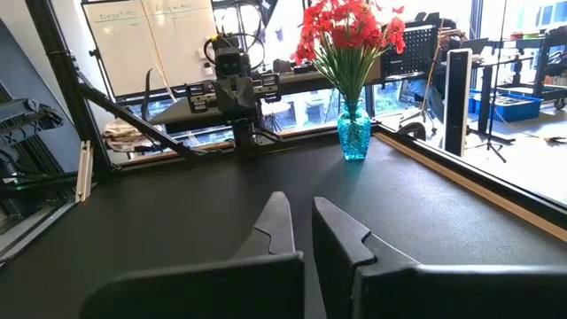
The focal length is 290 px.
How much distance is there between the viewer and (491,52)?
3.479m

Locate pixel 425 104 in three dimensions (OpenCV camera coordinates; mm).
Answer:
(1506, -631, 3191)

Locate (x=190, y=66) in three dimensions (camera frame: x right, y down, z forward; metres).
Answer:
(-1.052, -0.997, 3.046)

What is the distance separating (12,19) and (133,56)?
3.139 ft

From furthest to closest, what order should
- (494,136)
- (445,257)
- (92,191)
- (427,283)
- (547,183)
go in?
(494,136) > (547,183) > (92,191) > (445,257) > (427,283)

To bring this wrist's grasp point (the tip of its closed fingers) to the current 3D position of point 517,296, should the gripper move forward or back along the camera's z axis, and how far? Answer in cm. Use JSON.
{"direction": "back", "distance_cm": 7.1}

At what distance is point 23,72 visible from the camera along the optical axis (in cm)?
252.7

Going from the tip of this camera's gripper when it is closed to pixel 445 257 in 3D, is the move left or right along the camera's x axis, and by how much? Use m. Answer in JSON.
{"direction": "right", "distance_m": 0.167}

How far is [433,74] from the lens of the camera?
256.2cm

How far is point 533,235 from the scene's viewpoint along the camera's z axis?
34.2 cm

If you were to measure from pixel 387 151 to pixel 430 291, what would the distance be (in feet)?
2.153

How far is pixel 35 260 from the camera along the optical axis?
1.399 feet

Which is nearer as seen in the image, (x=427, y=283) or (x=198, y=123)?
(x=427, y=283)

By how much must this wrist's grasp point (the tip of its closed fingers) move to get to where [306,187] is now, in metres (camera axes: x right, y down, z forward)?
(0.021, 0.031, 0.432)

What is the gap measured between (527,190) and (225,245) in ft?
1.436

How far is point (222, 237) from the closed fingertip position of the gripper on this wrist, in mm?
343

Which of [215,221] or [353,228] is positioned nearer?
[353,228]

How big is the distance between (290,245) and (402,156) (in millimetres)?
605

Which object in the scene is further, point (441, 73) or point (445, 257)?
point (441, 73)

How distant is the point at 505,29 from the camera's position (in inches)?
144.83

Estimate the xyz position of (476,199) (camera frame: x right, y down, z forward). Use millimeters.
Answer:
(278, 58, 427)

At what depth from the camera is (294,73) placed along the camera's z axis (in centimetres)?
122.4

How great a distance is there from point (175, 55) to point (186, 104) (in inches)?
76.56

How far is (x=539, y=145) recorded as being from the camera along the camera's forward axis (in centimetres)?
265.9

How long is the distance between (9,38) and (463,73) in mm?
3851

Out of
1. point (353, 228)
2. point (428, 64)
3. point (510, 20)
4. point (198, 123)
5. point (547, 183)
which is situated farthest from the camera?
point (510, 20)

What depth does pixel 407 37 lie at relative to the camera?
2.275 metres
